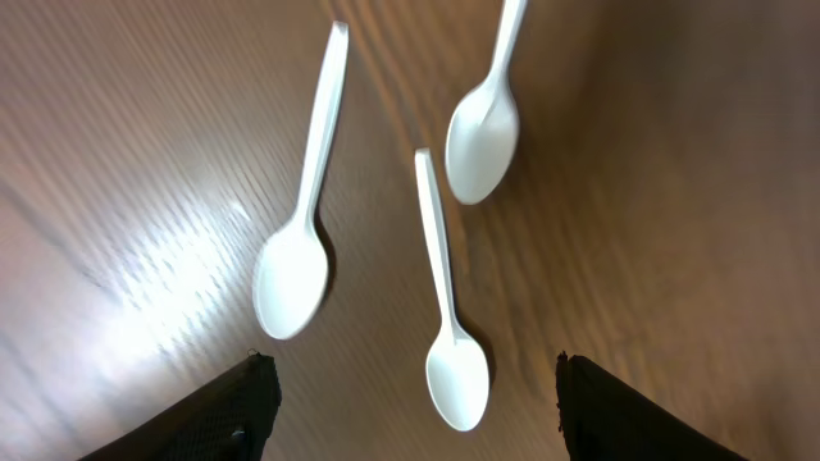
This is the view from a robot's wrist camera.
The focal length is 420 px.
(1) How much left-right adjustment before the fingers are lined up with the handle at (426,173)?
Solution: 0.8 cm right.
(2) Along the line the hand is pointing, how far ahead of the fingertips does the handle at (426,173) lie?
(a) 25.0 cm
(b) 15.3 cm
(c) 9.4 cm
Solution: (b) 15.3 cm
(3) At what distance from the camera does the white utensil at (291,263) appear?
(a) 35.2 cm
(b) 22.9 cm
Solution: (b) 22.9 cm
(4) Determine the left-right offset of the white utensil at (291,263) from the fingertips.
(a) 6.6 cm right
(b) 6.6 cm left
Solution: (b) 6.6 cm left
